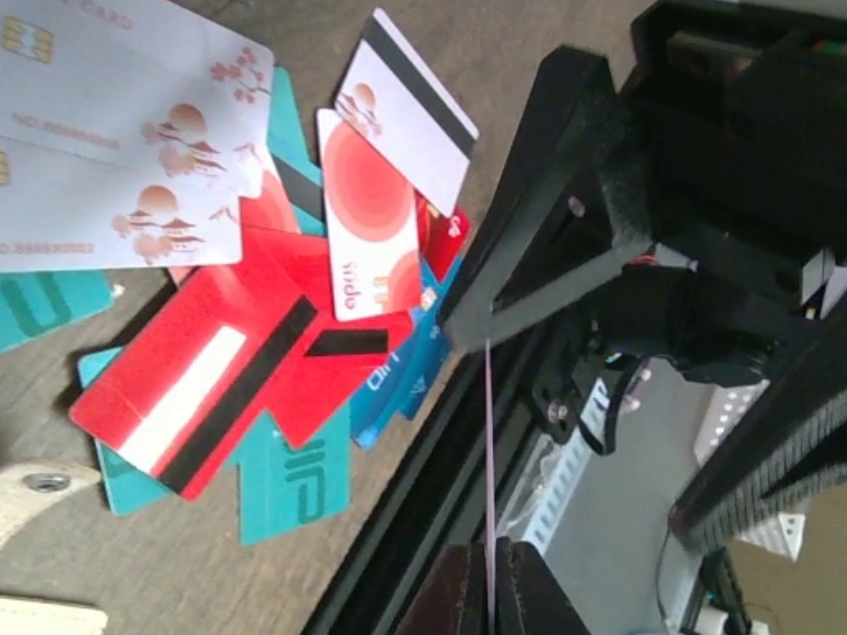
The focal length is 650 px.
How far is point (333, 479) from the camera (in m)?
0.28
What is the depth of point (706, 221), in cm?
17.4
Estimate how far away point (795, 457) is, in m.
0.12
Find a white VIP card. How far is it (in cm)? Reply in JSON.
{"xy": [393, 99], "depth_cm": 28.6}
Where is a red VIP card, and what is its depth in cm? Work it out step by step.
Pixel: (246, 340)
Edge pixels: (145, 471), (328, 274)
Span in the image = sqrt((328 - 145)**2 + (471 - 274)**2) = 269 px
True span ~ 10.0 cm
Distance = focal length * true span / span in the image = 650 * 10.0 / 269 = 24.2 cm
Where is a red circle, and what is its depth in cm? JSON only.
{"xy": [371, 195], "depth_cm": 28.1}
